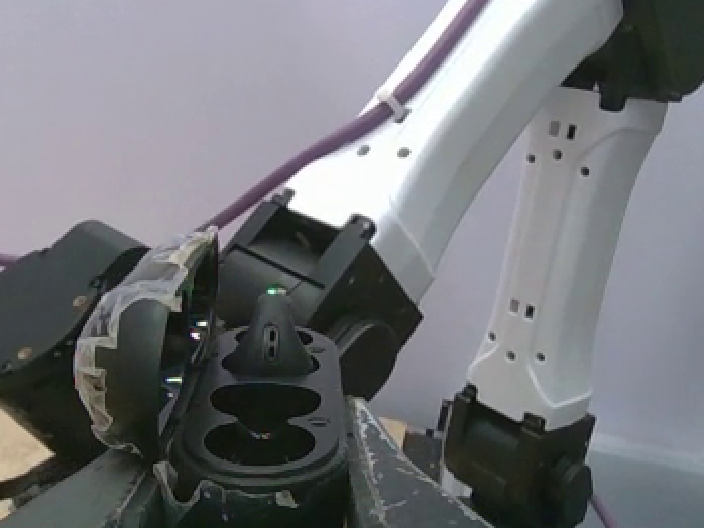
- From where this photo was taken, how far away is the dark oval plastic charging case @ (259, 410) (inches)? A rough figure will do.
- Depth: 5 in.
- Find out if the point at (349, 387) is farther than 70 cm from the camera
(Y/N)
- N
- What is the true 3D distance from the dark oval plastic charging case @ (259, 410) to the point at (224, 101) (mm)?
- Looks like 699 mm.
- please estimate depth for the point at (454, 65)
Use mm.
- It's about 343 mm away.
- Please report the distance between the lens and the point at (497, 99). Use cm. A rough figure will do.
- 34 cm.
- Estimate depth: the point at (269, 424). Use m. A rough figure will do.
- The point at (269, 424) sits about 0.12 m away.
